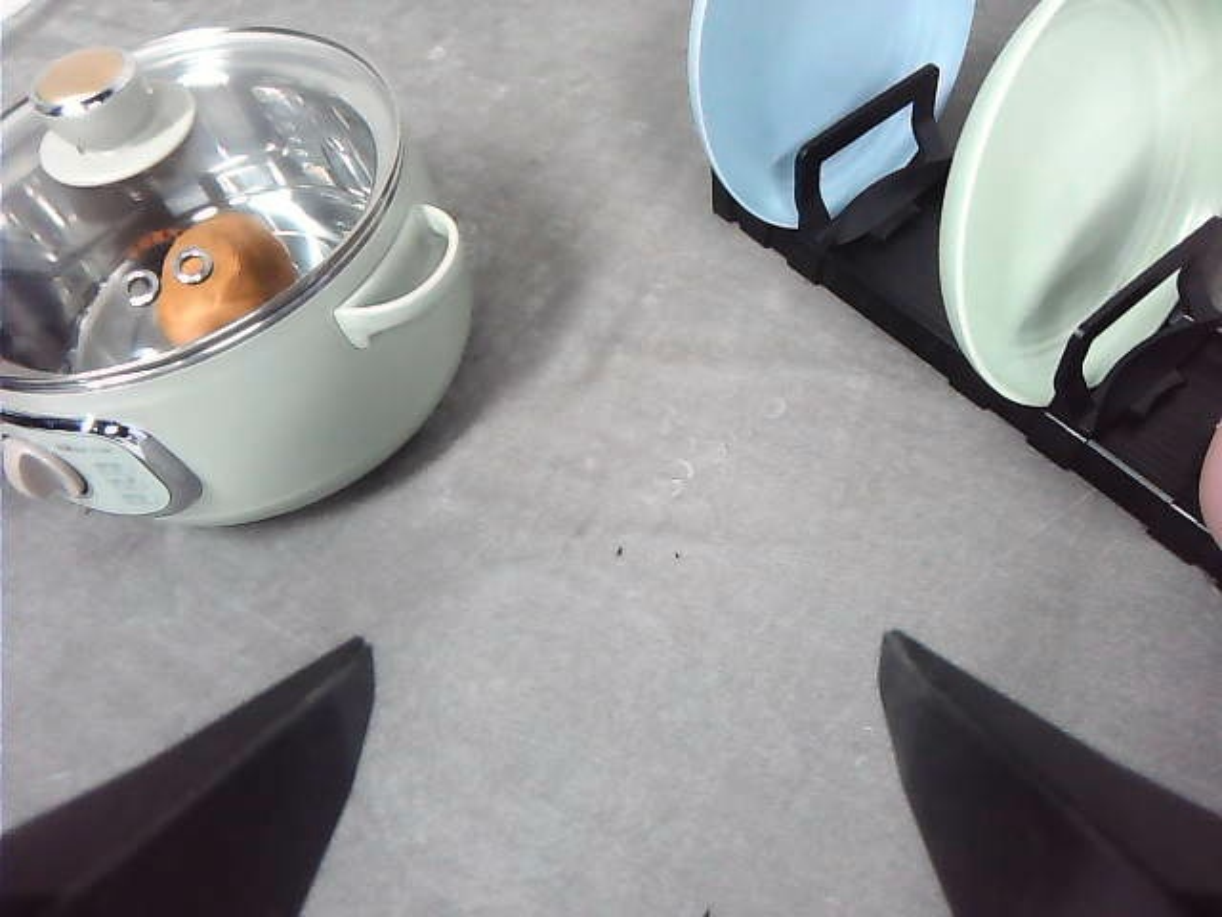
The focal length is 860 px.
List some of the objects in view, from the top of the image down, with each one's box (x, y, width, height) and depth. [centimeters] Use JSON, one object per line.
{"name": "light blue plate", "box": [689, 0, 285, 227], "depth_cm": 47.2}
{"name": "light green plate", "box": [939, 0, 283, 405], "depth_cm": 40.4}
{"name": "black dish rack", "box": [712, 65, 510, 520], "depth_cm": 42.8}
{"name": "orange round food", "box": [157, 212, 139, 134], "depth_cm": 42.8}

